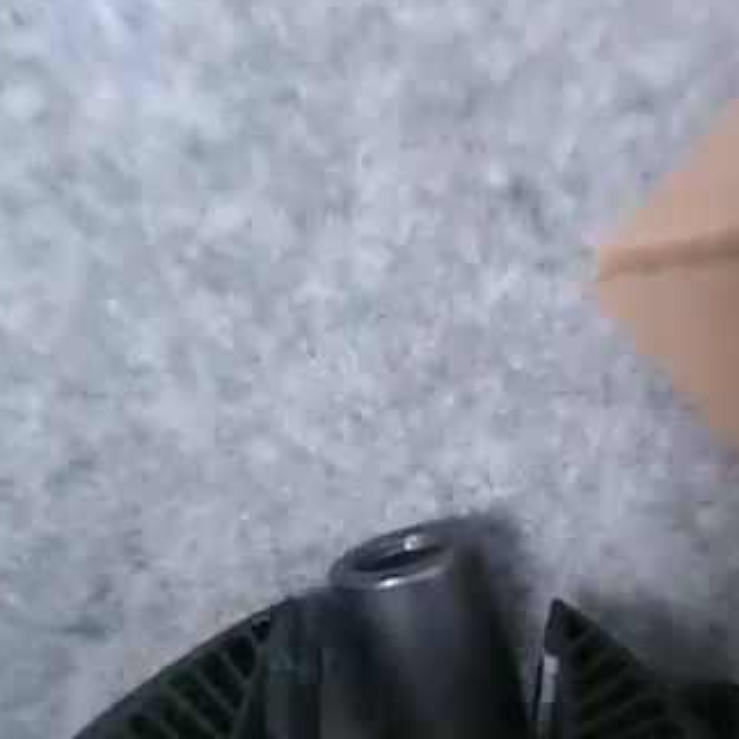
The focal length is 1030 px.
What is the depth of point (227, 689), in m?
0.108
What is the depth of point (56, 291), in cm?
11.7
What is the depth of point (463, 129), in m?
0.120
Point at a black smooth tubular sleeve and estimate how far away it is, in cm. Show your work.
Position in the image: (438, 717)
Edge pixels: (370, 714), (518, 661)
Size in pixels = √((518 − 370)² + (714 − 661)²) = 157 px
Physical size ≈ 1.8 cm
Depth = focal length × physical size / size in pixels = 1030 × 1.8 / 157 = 11.8 cm
